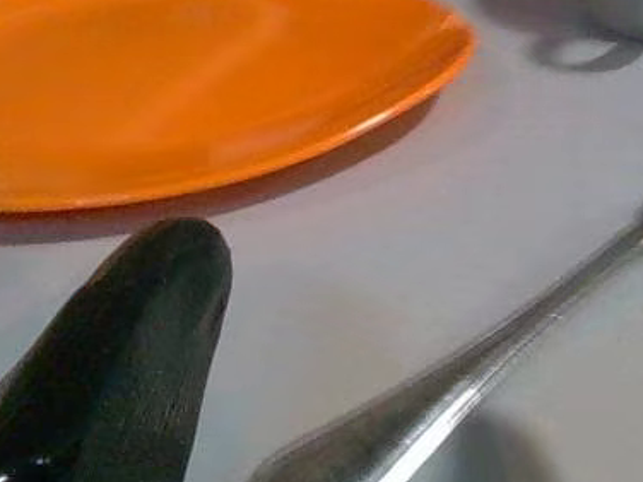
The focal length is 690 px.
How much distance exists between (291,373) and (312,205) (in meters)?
0.057

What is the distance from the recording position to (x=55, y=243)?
0.584 ft

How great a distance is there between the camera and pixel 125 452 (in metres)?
0.070

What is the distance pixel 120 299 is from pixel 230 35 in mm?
217

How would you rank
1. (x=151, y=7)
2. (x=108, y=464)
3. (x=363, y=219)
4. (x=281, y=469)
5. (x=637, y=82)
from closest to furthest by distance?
1. (x=108, y=464)
2. (x=281, y=469)
3. (x=363, y=219)
4. (x=637, y=82)
5. (x=151, y=7)

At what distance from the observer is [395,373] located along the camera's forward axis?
13.7cm

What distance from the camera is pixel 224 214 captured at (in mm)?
184

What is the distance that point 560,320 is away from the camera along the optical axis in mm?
146

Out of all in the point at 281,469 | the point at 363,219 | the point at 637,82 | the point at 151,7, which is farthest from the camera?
the point at 151,7

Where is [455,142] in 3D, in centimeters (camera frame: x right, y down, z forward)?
(4.1, -3.0, 20.7)

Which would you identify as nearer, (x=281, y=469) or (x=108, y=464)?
(x=108, y=464)

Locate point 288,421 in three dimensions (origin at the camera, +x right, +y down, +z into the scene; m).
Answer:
(-0.006, 0.033, 0.131)

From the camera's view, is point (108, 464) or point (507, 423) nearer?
point (108, 464)

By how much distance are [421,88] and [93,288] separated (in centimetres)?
14.2

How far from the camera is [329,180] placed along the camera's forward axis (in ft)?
0.635

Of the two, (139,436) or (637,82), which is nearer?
(139,436)

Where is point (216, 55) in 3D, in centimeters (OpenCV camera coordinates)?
(-3.9, -6.9, 26.1)

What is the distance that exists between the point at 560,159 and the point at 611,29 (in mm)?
102

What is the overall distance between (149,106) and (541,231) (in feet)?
0.439

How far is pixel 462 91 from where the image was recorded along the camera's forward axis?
0.234m

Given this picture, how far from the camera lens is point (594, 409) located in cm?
12.7

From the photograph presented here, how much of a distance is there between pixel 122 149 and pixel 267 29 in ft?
0.312

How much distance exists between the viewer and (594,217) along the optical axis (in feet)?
0.570
